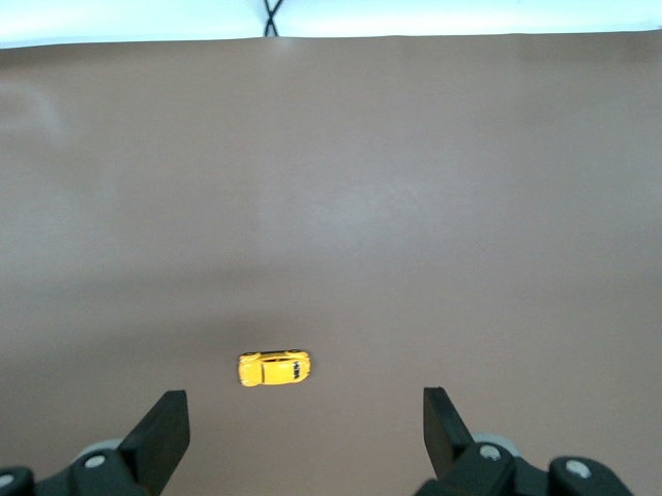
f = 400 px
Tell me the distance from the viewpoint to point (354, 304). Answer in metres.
0.626
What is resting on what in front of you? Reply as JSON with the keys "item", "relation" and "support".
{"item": "yellow toy car", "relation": "on", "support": "plain greyish-brown surface"}
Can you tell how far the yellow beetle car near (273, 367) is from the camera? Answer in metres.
0.584
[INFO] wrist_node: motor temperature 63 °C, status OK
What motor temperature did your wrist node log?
63 °C
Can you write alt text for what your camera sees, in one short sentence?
A small yellow toy car sits on a plain greyish-brown surface beyond two black gripper fingers.
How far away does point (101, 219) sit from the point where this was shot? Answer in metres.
0.590
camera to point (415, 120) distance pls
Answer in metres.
0.618
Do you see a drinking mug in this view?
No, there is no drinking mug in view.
